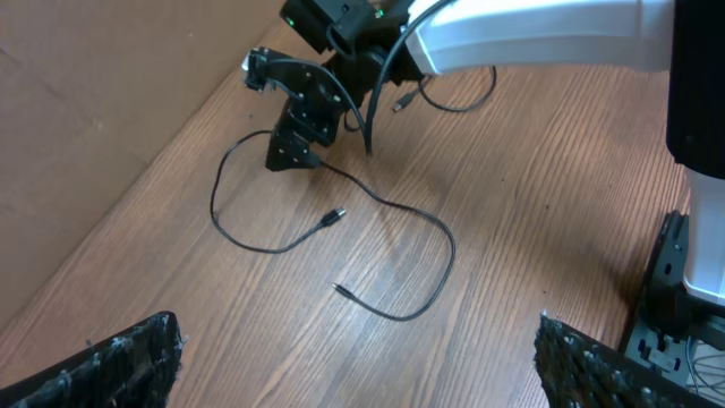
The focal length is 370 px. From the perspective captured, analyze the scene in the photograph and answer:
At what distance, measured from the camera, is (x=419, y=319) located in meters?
0.507

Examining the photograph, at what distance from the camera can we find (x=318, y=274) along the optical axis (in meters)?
0.538

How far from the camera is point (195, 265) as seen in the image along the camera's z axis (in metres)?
0.554

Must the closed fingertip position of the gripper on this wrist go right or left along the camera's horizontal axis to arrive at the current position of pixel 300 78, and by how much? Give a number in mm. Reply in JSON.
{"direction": "left", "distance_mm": 72}

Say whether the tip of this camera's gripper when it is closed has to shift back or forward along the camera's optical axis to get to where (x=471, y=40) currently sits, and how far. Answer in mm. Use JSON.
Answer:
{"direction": "forward", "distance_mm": 184}

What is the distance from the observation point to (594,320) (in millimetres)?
493

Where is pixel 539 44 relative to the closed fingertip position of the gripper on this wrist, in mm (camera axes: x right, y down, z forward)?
(122, -144, 156)

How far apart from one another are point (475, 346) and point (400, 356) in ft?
0.331

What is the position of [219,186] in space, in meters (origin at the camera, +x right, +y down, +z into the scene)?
(-0.236, -0.030, 0.600)

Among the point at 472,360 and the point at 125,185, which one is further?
the point at 125,185

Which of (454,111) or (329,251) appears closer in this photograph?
(329,251)

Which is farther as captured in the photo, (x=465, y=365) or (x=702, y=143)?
(x=465, y=365)

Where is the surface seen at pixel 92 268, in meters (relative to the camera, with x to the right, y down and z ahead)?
(-0.420, 0.098, 0.563)

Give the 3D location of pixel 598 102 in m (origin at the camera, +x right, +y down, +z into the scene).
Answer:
(0.396, -0.172, 0.616)

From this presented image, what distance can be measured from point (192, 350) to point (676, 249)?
682mm

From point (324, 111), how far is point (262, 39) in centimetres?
37.3

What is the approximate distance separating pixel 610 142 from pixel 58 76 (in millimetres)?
787

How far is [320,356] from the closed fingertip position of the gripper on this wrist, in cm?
44.1

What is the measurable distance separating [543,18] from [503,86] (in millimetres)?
430

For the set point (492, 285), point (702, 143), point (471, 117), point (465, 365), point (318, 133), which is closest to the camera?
point (702, 143)

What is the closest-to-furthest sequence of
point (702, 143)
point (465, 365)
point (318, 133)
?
point (702, 143)
point (318, 133)
point (465, 365)

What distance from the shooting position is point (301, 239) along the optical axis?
0.559 m

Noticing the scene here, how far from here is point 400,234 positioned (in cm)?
55.2

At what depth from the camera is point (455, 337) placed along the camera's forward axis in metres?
0.496

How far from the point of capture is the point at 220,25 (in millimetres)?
616

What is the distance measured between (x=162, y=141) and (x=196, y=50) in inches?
6.40

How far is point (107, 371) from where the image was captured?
68mm
